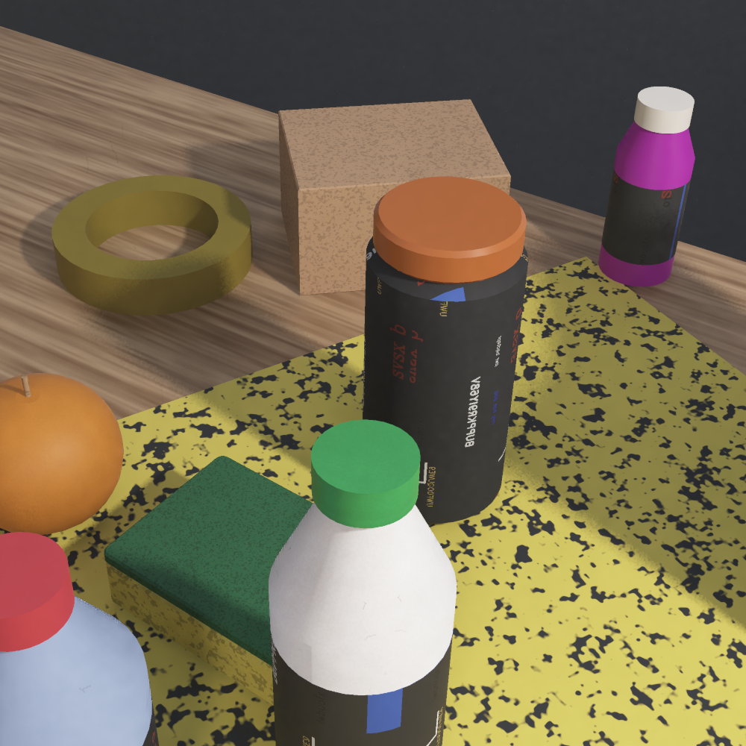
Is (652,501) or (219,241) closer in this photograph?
(652,501)

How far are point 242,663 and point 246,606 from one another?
0.022 meters

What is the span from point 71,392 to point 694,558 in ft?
0.922

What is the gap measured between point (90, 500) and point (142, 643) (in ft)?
0.214

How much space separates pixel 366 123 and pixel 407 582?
418 millimetres

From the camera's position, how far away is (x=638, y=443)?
0.594 meters

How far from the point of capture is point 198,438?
59.0cm

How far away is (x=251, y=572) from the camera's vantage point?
0.482 meters

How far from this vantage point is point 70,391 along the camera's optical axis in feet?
1.697

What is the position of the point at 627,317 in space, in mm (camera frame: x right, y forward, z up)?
(142, 676, 31)

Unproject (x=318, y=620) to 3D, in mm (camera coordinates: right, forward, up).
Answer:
(-15, 342, -70)

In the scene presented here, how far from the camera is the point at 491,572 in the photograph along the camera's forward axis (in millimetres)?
526

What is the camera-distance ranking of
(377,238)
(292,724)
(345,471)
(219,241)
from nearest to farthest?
(345,471), (292,724), (377,238), (219,241)

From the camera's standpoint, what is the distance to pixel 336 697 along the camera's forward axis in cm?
35.4

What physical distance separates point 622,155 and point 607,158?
4.768ft

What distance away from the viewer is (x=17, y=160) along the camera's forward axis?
0.802 meters

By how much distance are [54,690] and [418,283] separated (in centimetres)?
21.4

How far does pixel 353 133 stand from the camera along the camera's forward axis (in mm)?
695

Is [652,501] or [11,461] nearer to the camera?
[11,461]

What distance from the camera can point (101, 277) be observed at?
659 millimetres

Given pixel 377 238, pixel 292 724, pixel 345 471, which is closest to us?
pixel 345 471

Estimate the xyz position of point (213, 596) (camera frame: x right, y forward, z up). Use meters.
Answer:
(-0.062, 0.472, -0.087)
